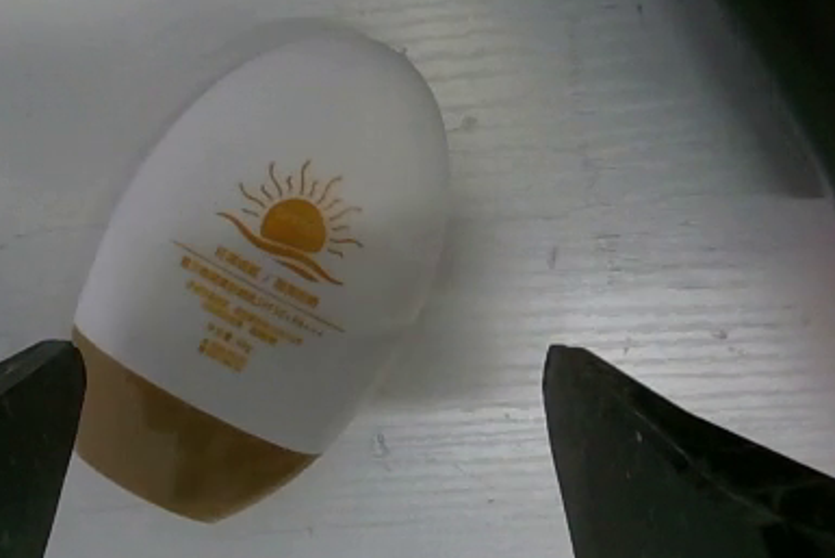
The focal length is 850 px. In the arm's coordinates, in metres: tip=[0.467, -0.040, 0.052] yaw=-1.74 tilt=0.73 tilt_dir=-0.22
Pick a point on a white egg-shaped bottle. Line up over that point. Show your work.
White egg-shaped bottle: at (267, 261)
Going straight down, the gripper lands at: (309, 349)
Offset right in the picture ≈ -0.007 m
Offset up in the picture ≈ 0.017 m
Picture right, in the arm's axes = (cos(yaw), sin(yaw)) = (cos(-1.74), sin(-1.74)) = (-0.168, -0.986)
Picture up, in the arm's axes = (-sin(yaw), cos(yaw)) = (0.986, -0.168)
Move = offset right × picture right + offset up × picture up = -0.007 × (-0.168, -0.986) + 0.017 × (0.986, -0.168) = (0.018, 0.004) m
Goal = tip + move = (0.467, -0.040) + (0.018, 0.004) = (0.485, -0.036) m
Distance to move = √(0.018² + 0.004²) = 0.018 m
Already lined up (within 0.02 m)? 0.018 < 0.02, so yes
